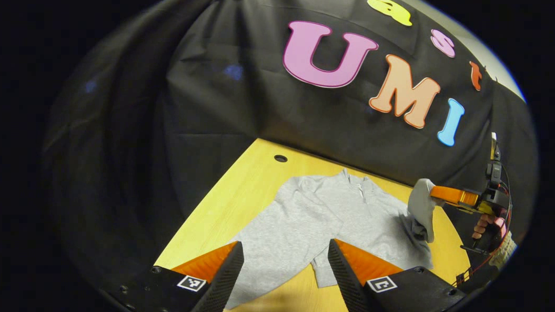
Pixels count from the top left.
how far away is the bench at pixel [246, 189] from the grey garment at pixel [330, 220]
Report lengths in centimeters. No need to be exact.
24 centimetres
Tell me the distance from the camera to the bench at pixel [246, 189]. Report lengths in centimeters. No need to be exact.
44 centimetres
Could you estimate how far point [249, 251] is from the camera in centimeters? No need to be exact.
26 centimetres
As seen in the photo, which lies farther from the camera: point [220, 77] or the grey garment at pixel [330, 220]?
point [220, 77]
